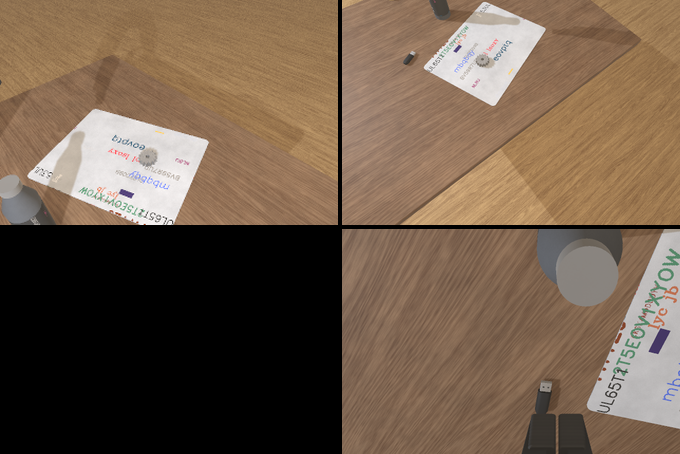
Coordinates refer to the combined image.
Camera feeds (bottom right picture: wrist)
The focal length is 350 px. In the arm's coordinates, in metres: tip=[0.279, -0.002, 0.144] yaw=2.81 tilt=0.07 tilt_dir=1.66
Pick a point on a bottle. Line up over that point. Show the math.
Bottle: pixel (581, 262)
Going straight down, the gripper lands at: (549, 242)
Gap right in the image ≈ 0.014 m
Gap up in the image ≈ 0.031 m (measured in the arm's xy plane; from this camera angle, the point appears below the landing spot)
Image right, in the arm's axes = (cos(yaw), sin(yaw)) = (cos(2.81), sin(2.81)) = (-0.946, 0.326)
Image up, in the arm's axes = (-sin(yaw), cos(yaw)) = (-0.326, -0.946)
Move = gap right × image right + gap up × image up = 0.014 × (-0.946, 0.326) + 0.031 × (-0.326, -0.946) = (-0.023, -0.025) m
Goal = tip + move = (0.279, -0.002) + (-0.023, -0.025) = (0.256, -0.027) m
Distance to move = √((-0.023)² + (-0.025)²) = 0.034 m
Lined up before the move (within 0.02 m)? 0.034 ≥ 0.02, so no
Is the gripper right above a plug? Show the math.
Plug: pixel (543, 397)
Going straight down, the gripper lands at: (549, 242)
Gap right in the image ≈ -0.007 m
Gap up in the image ≈ -0.166 m
Image right, in the arm's axes = (cos(yaw), sin(yaw)) = (cos(2.81), sin(2.81)) = (-0.946, 0.326)
Image up, in the arm's axes = (-sin(yaw), cos(yaw)) = (-0.326, -0.946)
Move = gap right × image right + gap up × image up = -0.007 × (-0.946, 0.326) + (-0.166) × (-0.326, -0.946) = (0.061, 0.155) m
Goal = tip + move = (0.279, -0.002) + (0.061, 0.155) = (0.340, 0.153) m
Distance to move = √(0.061² + 0.155²) = 0.167 m
Lined up (within 0.02 m)? 0.167 ≥ 0.02, so no
